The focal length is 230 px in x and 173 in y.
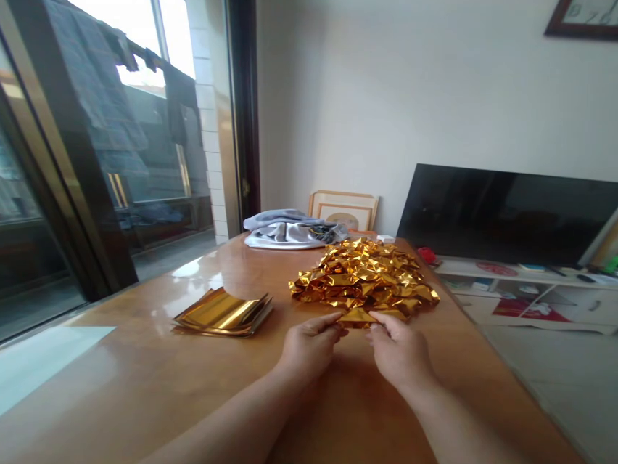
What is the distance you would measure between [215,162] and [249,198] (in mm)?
317

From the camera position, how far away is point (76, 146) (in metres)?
0.678

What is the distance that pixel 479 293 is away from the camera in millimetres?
1339

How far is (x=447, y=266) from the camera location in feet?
4.503

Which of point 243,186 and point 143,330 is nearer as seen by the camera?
point 143,330

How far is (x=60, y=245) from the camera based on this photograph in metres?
0.814

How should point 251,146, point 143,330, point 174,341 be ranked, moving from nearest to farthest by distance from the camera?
point 174,341
point 143,330
point 251,146

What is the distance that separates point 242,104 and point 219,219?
0.864 meters

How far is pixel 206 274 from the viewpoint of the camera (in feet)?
8.910

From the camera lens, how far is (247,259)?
1.647 meters

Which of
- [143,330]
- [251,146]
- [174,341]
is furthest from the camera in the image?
[251,146]

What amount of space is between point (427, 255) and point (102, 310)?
144.3 centimetres

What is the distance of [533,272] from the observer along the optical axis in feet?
4.190

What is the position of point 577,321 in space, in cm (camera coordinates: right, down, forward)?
(187.6, 82.7, 129.1)

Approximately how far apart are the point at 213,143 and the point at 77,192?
3.050 ft

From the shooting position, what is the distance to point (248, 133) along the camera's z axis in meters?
1.406

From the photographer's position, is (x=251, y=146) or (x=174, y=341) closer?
(x=174, y=341)

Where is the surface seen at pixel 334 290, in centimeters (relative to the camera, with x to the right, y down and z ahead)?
(6.1, 18.0, 51.4)

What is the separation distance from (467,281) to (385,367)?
1560mm

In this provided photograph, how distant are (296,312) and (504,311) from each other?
1709 mm

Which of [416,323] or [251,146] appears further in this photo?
[251,146]

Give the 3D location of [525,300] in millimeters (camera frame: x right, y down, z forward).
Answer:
(1670, 699, 1500)

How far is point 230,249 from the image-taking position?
1.758m
